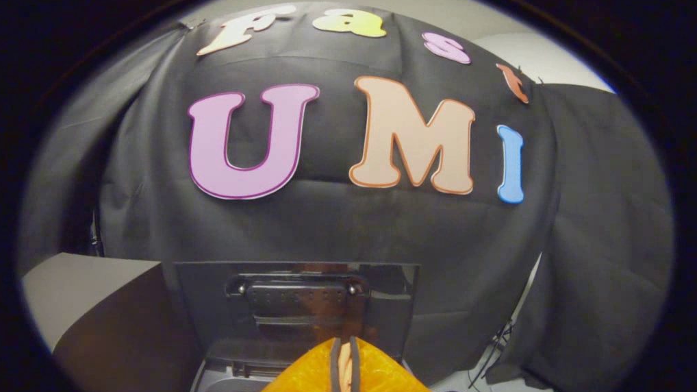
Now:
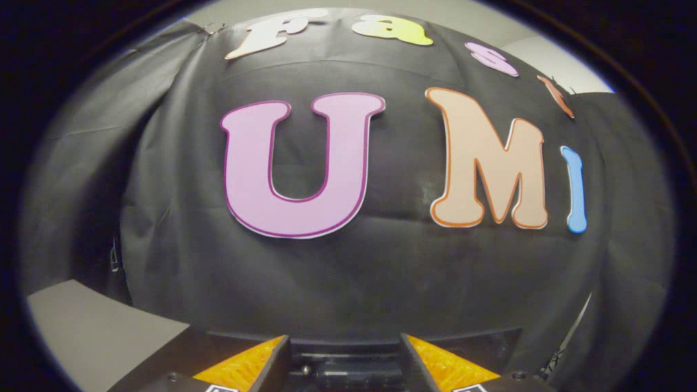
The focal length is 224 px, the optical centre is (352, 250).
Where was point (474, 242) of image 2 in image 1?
[394, 201]
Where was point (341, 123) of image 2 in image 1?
[283, 108]
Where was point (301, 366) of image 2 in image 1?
[241, 285]
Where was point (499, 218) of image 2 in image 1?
[417, 182]
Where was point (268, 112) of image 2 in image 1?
[226, 101]
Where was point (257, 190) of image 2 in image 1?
[214, 163]
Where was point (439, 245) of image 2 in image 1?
[362, 202]
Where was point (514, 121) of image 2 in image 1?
[443, 102]
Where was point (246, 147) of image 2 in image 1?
[207, 129]
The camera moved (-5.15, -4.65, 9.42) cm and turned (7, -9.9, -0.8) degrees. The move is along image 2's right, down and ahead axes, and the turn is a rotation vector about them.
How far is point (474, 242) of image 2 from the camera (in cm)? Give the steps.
Same point in image 1: (394, 201)
Lens distortion: too large to triangulate
Depth by eye ≈ 36.7 cm
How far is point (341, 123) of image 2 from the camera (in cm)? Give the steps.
Same point in image 1: (283, 108)
Lens distortion: too large to triangulate
Depth by eye ≈ 30.9 cm
